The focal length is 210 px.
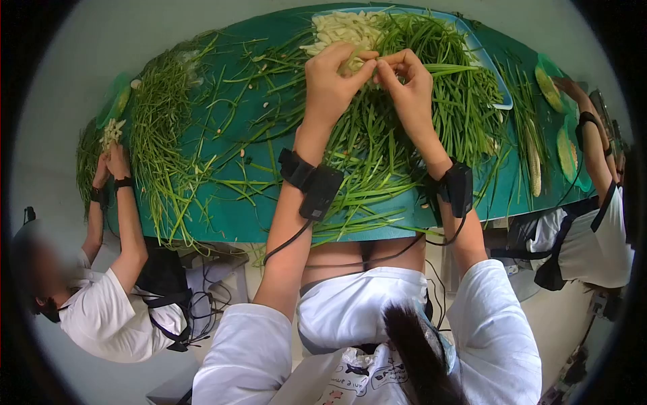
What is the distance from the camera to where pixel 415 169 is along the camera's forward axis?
1.089ft

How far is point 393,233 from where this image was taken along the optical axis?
12.97 inches

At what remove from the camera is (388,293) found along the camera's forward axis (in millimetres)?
413

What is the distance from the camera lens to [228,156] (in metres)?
0.37

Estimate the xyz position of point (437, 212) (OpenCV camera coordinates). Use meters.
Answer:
(0.192, 0.025, 0.316)

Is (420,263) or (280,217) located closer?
(280,217)

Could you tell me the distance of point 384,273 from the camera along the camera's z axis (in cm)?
44.2

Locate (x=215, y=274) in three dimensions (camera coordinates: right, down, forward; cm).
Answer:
(-49.5, 34.8, 80.3)

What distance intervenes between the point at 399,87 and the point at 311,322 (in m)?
0.47

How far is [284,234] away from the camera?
0.918 ft

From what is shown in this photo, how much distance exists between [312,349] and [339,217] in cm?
30.7

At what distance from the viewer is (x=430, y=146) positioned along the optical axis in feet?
0.81

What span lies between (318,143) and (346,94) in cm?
7.2

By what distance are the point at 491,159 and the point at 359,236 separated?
30.0 cm

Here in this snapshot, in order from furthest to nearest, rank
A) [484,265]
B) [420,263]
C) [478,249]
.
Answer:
[420,263]
[478,249]
[484,265]

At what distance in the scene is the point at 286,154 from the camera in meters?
0.27

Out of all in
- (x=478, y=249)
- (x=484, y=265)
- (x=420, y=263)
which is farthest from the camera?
(x=420, y=263)

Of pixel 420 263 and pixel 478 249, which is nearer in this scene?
pixel 478 249

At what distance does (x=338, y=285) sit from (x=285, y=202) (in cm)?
26.0

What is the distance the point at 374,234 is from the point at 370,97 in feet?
0.74

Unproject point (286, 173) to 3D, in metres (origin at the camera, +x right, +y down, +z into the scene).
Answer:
(-0.050, -0.032, 0.268)

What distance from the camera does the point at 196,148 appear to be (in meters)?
0.37
